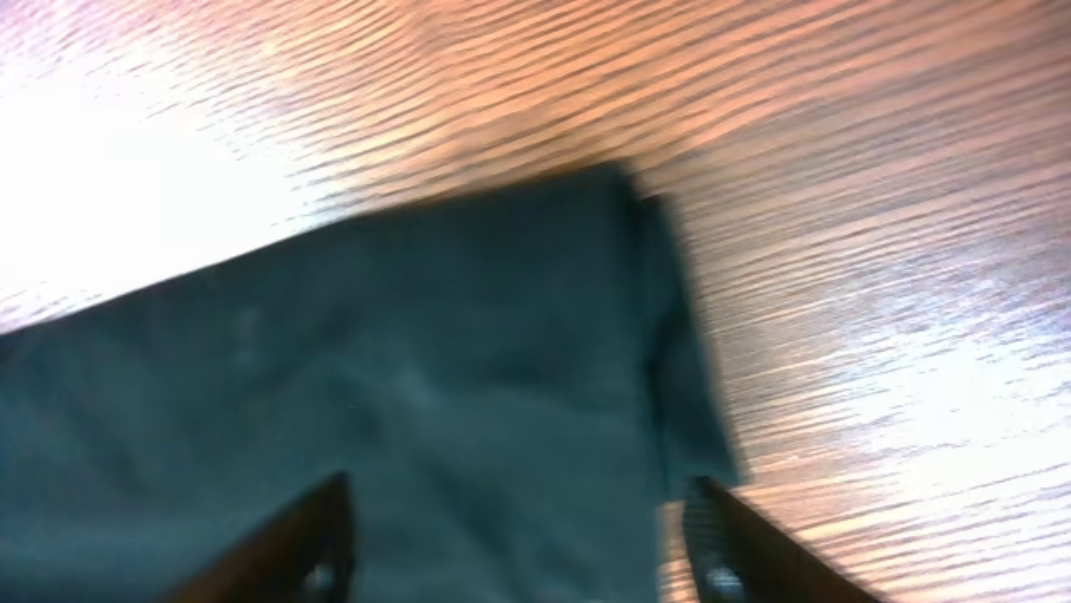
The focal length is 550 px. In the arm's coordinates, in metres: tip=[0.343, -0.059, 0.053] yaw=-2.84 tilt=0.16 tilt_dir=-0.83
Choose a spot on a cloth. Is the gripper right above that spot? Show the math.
Cloth: pixel (444, 349)
Going straight down, the gripper lands at: (546, 359)
Offset right in the image ~ -0.029 m
Offset up in the image ~ 0.002 m
Image right, in the arm's axes = (cos(yaw), sin(yaw)) = (cos(-2.84), sin(-2.84)) = (-0.955, -0.297)
Image up, in the arm's axes = (-sin(yaw), cos(yaw)) = (0.297, -0.955)
Move = offset right * image right + offset up * image up = -0.029 * (-0.955, -0.297) + 0.002 * (0.297, -0.955) = (0.028, 0.007) m
Target = tip + move = (0.343, -0.059) + (0.028, 0.007) = (0.371, -0.052) m
Distance to move = sqrt(0.028**2 + 0.007**2) = 0.029 m
Lined up (within 0.02 m)? 0.029 >= 0.02, so no
